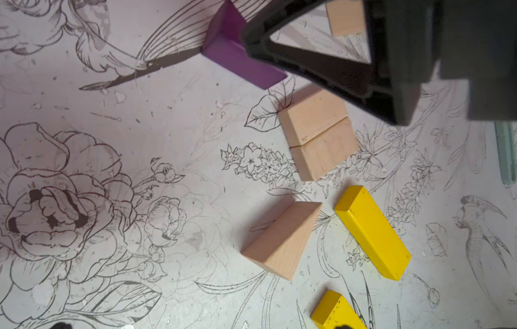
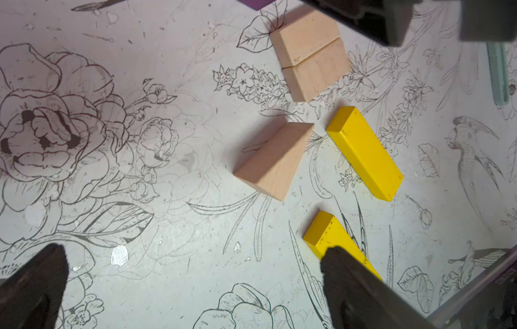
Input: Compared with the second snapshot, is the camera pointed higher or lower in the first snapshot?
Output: higher
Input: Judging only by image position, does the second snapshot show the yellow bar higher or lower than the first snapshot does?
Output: higher
